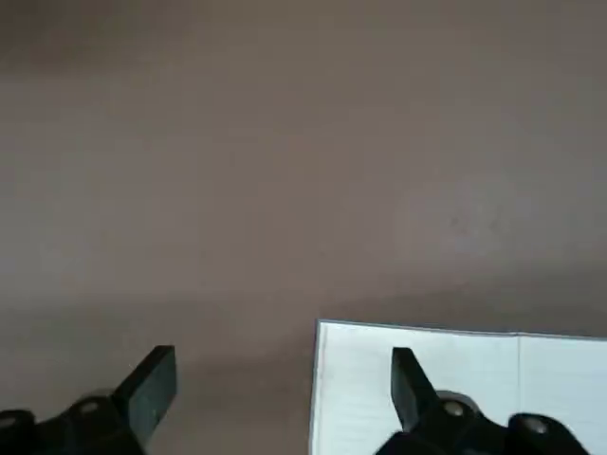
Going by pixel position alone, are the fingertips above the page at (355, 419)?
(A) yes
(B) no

(A)

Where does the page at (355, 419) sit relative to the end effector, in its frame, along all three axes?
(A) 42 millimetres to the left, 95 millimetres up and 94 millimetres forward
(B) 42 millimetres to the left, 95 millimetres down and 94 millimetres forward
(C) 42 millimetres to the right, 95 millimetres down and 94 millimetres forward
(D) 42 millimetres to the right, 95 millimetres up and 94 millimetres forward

(C)

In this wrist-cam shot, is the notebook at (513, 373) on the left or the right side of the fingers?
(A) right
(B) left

(A)

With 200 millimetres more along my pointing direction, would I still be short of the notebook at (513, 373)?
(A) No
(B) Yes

(A)

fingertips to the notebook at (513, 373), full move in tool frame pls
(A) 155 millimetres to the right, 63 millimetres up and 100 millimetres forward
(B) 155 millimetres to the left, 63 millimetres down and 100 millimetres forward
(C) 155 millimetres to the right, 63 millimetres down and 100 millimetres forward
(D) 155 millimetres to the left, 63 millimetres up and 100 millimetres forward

(C)

